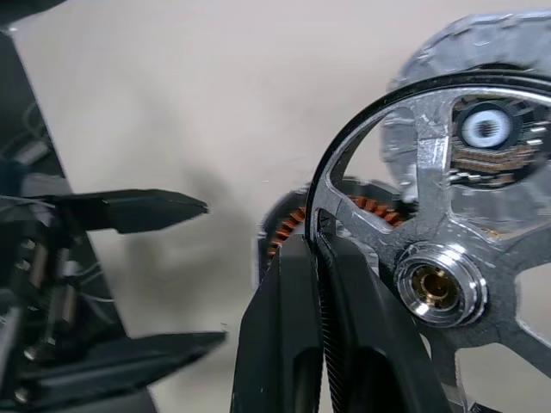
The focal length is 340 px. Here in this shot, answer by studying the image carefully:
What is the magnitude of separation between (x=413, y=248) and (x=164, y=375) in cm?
10.4

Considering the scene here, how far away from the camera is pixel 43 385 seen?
0.377 ft

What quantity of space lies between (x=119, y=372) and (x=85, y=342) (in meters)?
0.02

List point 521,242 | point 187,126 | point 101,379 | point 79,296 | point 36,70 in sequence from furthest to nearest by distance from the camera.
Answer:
1. point 36,70
2. point 187,126
3. point 79,296
4. point 101,379
5. point 521,242

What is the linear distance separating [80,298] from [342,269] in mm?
137

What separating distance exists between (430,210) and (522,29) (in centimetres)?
10.1

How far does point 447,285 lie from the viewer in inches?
2.88

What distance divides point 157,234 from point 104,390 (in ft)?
0.38

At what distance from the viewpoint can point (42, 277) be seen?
0.458 ft

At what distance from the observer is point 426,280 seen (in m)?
0.08

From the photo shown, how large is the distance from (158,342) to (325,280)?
0.290ft

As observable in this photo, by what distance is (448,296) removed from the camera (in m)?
0.07

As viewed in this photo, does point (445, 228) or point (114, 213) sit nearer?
point (445, 228)

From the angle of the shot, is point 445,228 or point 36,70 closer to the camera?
point 445,228

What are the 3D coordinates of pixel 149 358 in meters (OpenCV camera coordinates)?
(-0.046, 0.056, 0.124)

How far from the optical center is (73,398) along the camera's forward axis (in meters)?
0.12

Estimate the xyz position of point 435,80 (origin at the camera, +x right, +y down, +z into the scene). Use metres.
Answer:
(0.034, -0.027, 0.071)

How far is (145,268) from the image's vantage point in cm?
21.1

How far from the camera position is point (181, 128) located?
0.27 metres

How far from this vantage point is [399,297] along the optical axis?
7.9 cm

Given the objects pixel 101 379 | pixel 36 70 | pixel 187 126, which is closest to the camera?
pixel 101 379

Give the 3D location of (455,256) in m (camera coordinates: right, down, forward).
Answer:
(0.038, 0.010, 0.071)

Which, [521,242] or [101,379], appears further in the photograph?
[101,379]
